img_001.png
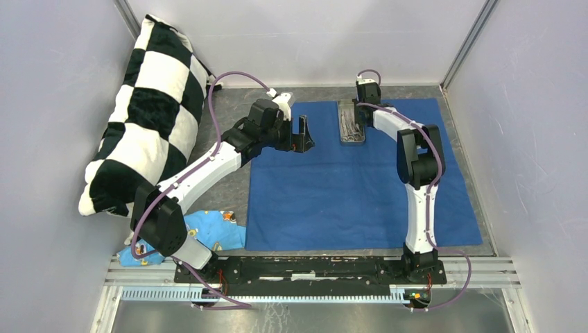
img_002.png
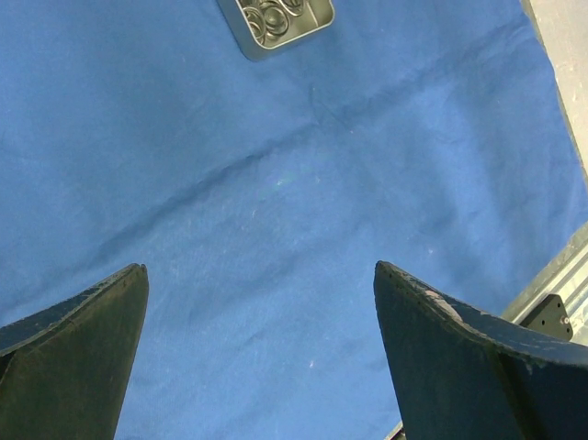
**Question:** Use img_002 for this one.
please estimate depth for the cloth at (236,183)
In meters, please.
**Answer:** 0.334 meters

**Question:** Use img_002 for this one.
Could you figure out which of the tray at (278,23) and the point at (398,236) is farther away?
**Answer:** The point at (398,236)

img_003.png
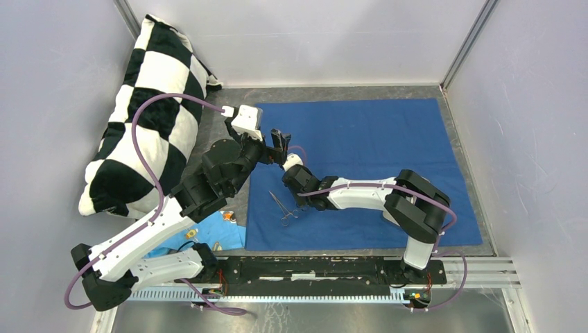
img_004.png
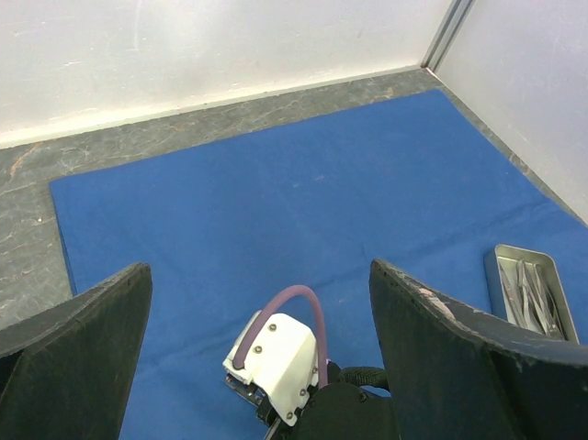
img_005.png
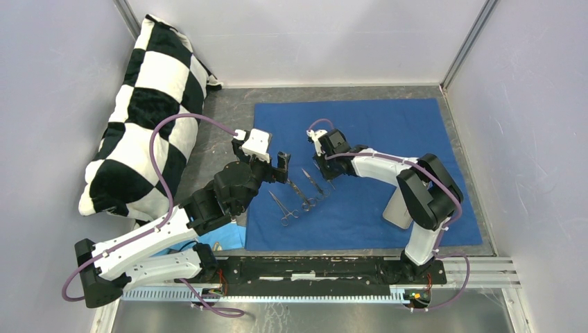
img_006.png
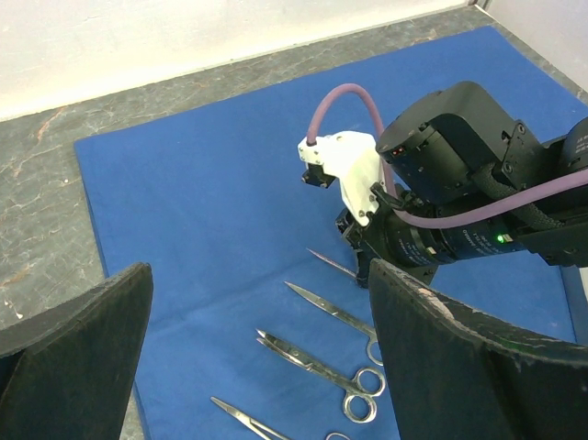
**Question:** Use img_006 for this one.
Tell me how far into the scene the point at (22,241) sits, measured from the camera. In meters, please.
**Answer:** 0.452 meters

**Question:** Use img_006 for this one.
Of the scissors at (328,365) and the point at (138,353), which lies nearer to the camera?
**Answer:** The point at (138,353)

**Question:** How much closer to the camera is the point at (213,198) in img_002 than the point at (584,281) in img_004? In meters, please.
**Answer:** 0.279 meters

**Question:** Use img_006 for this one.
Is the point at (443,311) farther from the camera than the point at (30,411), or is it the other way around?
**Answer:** The point at (443,311)

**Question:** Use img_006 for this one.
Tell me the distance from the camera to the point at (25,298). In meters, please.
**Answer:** 0.417 meters

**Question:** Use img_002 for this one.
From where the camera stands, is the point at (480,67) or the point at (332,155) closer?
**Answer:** The point at (332,155)

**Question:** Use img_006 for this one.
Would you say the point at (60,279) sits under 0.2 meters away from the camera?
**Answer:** No

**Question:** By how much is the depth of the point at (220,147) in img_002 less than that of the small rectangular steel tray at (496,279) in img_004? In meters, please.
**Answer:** 0.234 meters

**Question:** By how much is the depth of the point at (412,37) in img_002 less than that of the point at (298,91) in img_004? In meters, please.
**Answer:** 0.321 meters

